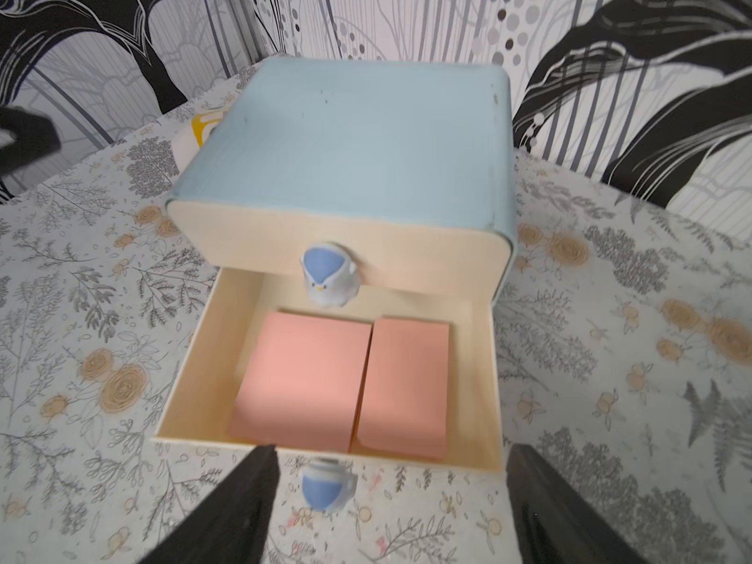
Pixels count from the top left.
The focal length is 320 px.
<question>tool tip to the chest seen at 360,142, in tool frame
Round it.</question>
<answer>Left by 0.02m; up by 0.08m; forward by 0.11m</answer>
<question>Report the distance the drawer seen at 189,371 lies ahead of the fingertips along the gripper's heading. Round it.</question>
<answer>0.07m</answer>
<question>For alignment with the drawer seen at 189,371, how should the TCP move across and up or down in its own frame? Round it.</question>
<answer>Left by 0.11m; down by 0.03m</answer>
